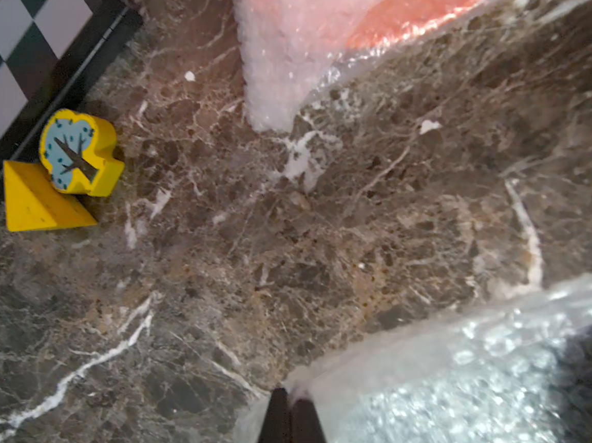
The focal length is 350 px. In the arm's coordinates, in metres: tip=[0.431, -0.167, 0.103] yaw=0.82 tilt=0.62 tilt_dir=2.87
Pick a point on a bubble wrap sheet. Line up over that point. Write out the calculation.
Bubble wrap sheet: at (460, 403)
Going straight down, the gripper lands at: (344, 326)
Error right in the picture ~ 0.052 m
Error up in the picture ~ -0.029 m
Picture right, in the arm's axes = (cos(yaw), sin(yaw)) = (cos(0.82), sin(0.82)) = (0.682, 0.731)
Picture up, in the arm's axes = (-sin(yaw), cos(yaw)) = (-0.731, 0.682)
Move = error right * picture right + error up * picture up = 0.052 * (0.682, 0.731) + (-0.029) * (-0.731, 0.682) = (0.057, 0.018) m
New position = tip + move = (0.431, -0.167) + (0.057, 0.018) = (0.488, -0.149) m
Distance to move = sqrt(0.057**2 + 0.018**2) = 0.060 m
Lined up before the move (within 0.02 m)? 0.060 >= 0.02, so no
